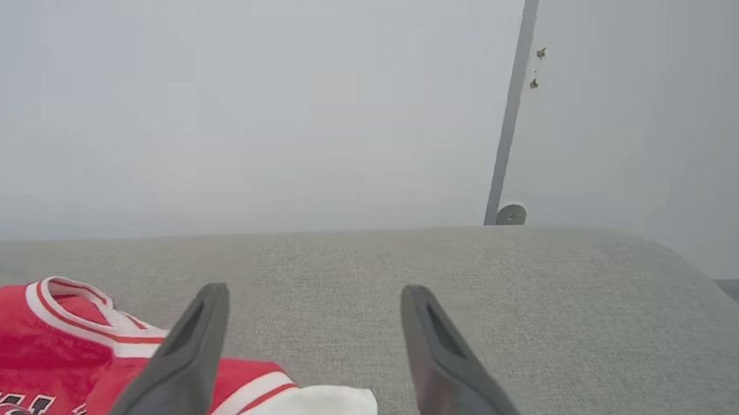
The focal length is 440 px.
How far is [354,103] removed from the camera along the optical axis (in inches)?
21.12

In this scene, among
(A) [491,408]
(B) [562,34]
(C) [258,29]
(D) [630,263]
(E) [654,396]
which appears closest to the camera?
(A) [491,408]

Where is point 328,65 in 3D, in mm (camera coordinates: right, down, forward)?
(-48, -164, 512)

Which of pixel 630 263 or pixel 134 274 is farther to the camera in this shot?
pixel 630 263

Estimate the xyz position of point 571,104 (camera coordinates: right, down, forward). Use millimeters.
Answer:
(276, -141, 649)

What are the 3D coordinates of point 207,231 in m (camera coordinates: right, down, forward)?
(-0.230, 0.035, 0.602)

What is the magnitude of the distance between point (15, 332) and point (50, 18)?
38.0 centimetres

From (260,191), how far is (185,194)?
0.342 ft

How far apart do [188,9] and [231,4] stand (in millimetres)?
48

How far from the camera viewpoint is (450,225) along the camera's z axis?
62.9cm

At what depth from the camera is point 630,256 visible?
43.0 cm

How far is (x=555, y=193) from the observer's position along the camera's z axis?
0.719 meters

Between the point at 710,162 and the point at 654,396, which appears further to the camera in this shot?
the point at 710,162

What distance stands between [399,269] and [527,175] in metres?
0.390

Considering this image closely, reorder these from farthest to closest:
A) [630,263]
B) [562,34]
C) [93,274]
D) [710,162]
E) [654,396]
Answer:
[710,162] > [562,34] > [630,263] > [93,274] > [654,396]

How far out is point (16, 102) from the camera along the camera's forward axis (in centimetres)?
49.1

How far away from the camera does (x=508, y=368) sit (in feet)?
0.970

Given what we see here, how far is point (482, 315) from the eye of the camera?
1.104ft

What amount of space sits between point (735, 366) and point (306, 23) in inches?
18.60

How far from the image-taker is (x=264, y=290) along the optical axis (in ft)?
1.149

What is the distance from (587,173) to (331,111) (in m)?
0.411

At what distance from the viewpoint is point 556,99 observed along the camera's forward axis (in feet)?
2.106

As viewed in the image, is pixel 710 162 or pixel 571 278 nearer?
pixel 571 278
